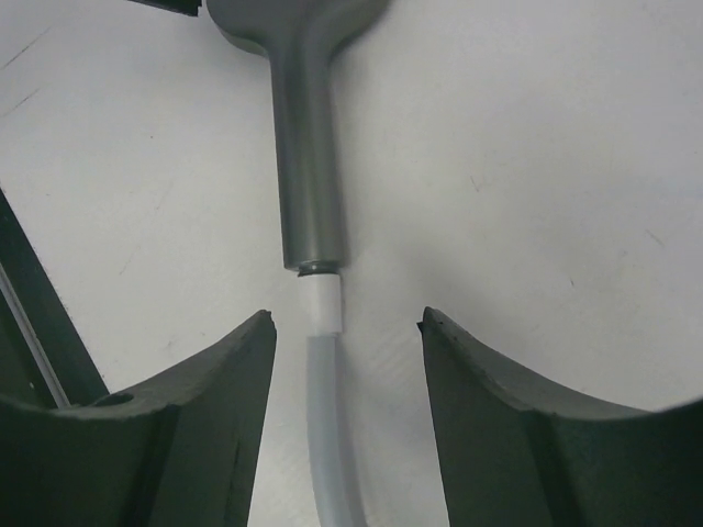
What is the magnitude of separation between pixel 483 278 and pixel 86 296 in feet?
0.754

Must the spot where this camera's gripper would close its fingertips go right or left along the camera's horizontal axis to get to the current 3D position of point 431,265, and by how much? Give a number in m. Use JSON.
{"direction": "right", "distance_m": 0.042}

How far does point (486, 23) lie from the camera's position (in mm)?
243

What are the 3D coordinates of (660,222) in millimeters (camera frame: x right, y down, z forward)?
(149, -20, 201)

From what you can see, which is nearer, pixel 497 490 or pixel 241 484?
pixel 497 490

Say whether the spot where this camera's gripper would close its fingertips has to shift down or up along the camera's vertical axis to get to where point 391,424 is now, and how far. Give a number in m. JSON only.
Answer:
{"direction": "down", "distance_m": 0.059}

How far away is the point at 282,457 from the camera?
210 mm

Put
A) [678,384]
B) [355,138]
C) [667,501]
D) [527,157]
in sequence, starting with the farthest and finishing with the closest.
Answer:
1. [355,138]
2. [527,157]
3. [678,384]
4. [667,501]

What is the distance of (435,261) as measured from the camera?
21.7cm

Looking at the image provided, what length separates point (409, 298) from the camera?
21.5 cm

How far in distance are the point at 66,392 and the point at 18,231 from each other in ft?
0.387

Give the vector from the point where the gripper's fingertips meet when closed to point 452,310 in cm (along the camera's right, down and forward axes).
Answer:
(5.1, 0.5, 6.1)

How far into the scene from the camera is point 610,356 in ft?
0.632

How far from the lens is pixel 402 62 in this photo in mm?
248

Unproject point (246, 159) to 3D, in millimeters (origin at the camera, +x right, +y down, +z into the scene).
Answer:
(-62, -63, 254)

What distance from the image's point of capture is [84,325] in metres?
0.250

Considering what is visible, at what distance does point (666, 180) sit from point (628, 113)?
1.55 inches

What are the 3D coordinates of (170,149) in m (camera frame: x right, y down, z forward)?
(-0.113, -0.072, 0.267)

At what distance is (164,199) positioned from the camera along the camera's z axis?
10.20 inches

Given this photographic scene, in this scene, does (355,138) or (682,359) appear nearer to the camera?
(682,359)

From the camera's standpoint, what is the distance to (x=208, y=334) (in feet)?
0.763

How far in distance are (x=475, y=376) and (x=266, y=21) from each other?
231 millimetres

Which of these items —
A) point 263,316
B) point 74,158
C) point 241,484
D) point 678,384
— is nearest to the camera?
point 241,484

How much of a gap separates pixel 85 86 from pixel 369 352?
271mm

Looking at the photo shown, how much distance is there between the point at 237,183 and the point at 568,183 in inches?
7.12

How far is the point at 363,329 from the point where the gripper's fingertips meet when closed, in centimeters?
6.9

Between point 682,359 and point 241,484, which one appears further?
point 682,359
